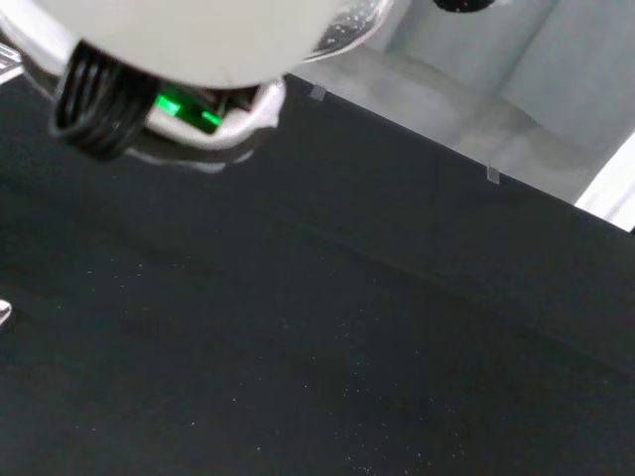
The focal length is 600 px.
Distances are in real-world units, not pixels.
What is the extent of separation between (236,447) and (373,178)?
1.285 feet

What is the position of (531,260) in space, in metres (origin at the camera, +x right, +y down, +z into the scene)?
(0.239, 0.024, 0.692)

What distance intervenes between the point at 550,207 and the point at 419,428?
46.9cm

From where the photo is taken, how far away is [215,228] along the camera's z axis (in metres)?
0.527

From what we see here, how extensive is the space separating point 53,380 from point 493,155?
88.1 centimetres

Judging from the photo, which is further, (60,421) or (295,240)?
(295,240)

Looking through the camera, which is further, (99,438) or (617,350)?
(617,350)

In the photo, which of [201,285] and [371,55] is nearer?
[201,285]

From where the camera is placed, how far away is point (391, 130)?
2.653 ft

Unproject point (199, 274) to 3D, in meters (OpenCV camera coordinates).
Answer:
(-0.095, 0.028, 0.479)

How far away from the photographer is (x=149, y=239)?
48.7 cm

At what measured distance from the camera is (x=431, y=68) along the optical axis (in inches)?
39.61

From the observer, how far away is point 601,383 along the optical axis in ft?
1.878

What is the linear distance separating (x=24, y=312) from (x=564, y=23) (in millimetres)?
869

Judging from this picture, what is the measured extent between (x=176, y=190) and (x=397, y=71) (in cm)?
58.8

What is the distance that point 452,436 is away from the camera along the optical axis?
1.491 feet

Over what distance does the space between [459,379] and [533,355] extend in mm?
102

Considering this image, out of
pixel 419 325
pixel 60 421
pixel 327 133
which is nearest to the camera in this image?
pixel 60 421

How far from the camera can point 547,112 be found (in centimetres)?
101.9

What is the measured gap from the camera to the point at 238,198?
0.570m

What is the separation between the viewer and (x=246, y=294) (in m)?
0.483

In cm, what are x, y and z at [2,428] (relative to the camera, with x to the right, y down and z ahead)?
(-17.5, 10.5, 33.6)

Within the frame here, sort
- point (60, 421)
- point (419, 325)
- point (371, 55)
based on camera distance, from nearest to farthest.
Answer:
point (60, 421) < point (419, 325) < point (371, 55)
